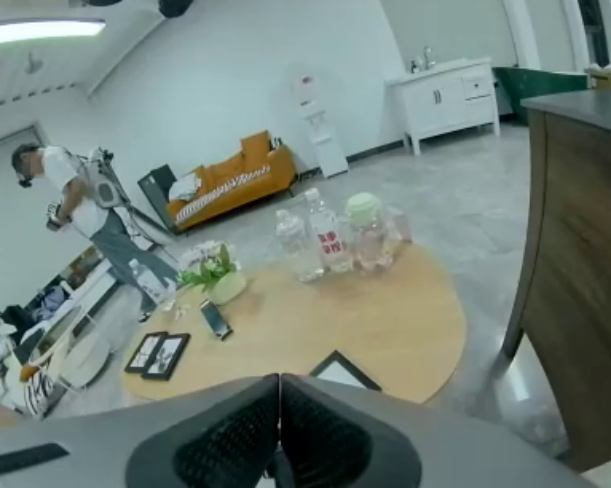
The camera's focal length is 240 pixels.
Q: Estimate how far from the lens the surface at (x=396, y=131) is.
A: About 269.1 cm
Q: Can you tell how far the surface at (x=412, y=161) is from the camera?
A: About 226.8 cm
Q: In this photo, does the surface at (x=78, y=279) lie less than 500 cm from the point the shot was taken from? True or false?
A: True
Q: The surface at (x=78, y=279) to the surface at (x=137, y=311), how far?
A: About 133.8 cm
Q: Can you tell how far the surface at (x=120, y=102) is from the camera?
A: About 267.5 cm
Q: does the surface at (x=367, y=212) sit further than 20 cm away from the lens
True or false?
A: True
